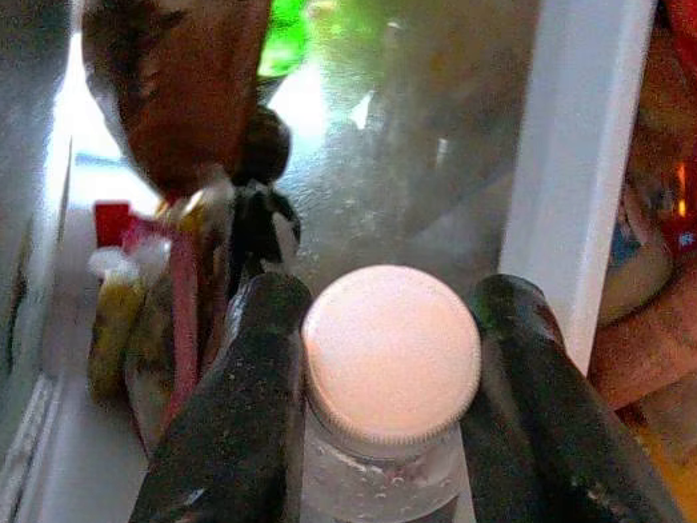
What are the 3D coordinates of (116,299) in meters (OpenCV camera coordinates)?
(-0.184, 0.030, 0.429)

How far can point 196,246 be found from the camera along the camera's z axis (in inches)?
16.45

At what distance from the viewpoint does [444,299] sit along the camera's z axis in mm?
87

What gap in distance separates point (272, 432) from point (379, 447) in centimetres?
2.4

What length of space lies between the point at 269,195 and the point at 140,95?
11.1 cm

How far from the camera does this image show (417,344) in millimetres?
83

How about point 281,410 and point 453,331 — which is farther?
point 453,331

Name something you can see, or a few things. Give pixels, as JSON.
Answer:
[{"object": "small clear bottle", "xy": [384, 471]}]

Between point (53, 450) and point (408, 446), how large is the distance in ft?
1.33

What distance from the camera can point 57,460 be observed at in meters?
0.39

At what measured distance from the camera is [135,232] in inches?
17.26

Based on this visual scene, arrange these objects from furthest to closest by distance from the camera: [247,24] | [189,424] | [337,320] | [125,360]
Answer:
[125,360] → [247,24] → [337,320] → [189,424]

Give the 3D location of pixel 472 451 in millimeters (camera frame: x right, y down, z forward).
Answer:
(19, 30, 84)

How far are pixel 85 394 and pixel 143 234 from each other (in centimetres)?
15.2

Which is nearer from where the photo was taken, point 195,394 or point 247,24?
point 195,394

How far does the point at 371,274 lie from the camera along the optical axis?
0.09 m

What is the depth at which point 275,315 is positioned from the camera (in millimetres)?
82

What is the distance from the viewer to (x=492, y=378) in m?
0.08
